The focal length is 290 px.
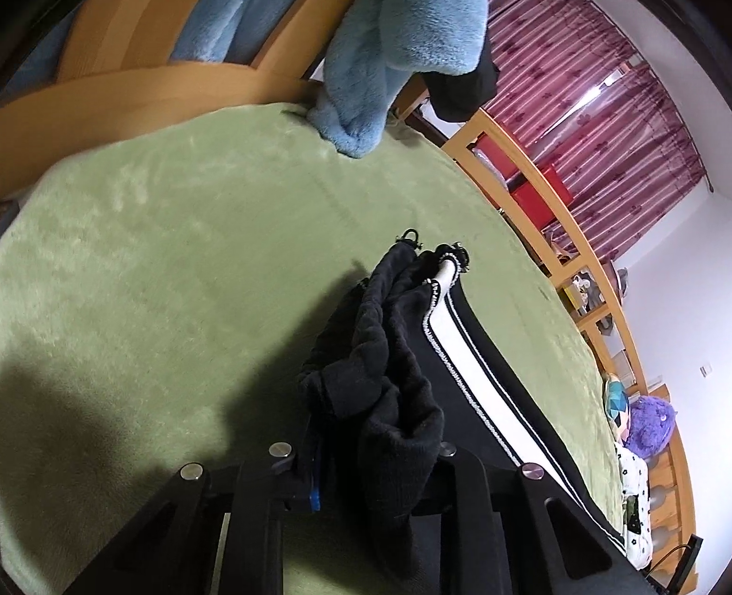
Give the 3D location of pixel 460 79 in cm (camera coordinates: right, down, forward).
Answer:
(22.5, -52.1, 53.2)

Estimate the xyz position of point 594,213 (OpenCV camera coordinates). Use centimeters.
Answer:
(194.2, -75.3, 186.6)

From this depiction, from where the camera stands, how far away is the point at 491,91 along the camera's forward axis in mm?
548

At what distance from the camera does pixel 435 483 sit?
0.069 metres

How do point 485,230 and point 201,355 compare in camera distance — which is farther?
point 485,230

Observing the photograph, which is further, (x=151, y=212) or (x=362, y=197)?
(x=362, y=197)

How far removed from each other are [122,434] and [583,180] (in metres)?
2.699

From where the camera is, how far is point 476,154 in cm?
160.8

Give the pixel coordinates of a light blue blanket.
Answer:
(389,59)

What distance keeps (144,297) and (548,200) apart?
1.151m

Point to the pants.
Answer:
[384, 369]

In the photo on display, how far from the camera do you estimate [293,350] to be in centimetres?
15.9

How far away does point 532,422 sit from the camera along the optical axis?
0.255 m

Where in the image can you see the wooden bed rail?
(127, 102)

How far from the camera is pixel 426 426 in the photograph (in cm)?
7.9

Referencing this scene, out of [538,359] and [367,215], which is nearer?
[367,215]

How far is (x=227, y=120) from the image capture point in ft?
0.801

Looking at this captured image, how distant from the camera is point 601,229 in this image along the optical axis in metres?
1.910

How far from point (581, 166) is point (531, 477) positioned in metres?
2.593

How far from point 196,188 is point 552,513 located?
0.248 metres
